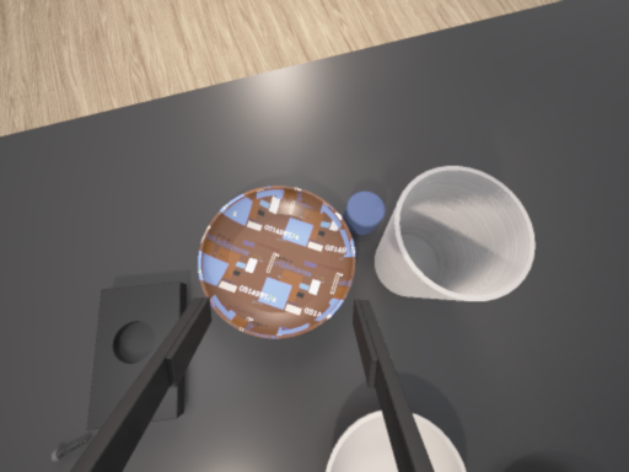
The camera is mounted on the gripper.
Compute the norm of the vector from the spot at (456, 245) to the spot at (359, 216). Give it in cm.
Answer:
9
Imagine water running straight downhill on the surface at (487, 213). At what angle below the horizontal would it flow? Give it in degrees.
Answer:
82
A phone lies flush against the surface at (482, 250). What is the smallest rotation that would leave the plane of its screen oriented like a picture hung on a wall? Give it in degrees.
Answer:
8
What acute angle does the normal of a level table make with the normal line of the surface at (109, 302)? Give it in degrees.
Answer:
0
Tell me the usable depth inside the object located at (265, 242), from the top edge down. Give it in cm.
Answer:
2
